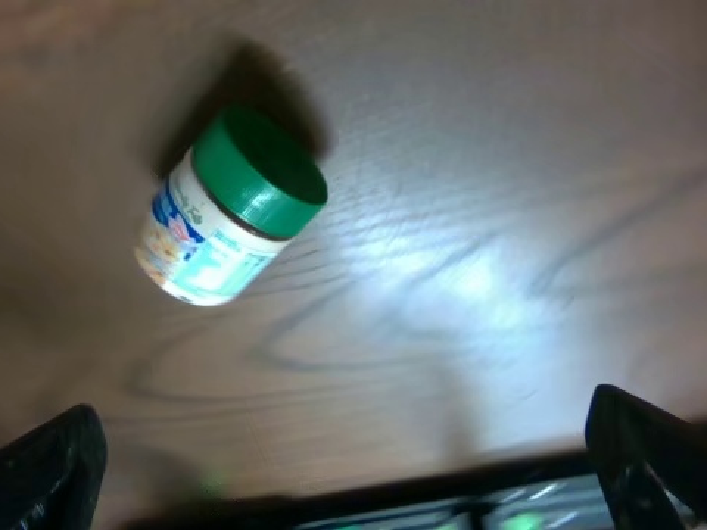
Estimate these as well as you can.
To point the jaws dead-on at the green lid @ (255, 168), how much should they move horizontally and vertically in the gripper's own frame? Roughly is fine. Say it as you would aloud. left thirty-five millimetres, up twenty-two millimetres
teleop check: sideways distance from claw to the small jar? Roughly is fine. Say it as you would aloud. left forty-two millimetres
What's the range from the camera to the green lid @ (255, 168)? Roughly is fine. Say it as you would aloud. two hundred eight millimetres
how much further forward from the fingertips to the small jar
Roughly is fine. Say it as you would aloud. one hundred thirty-two millimetres
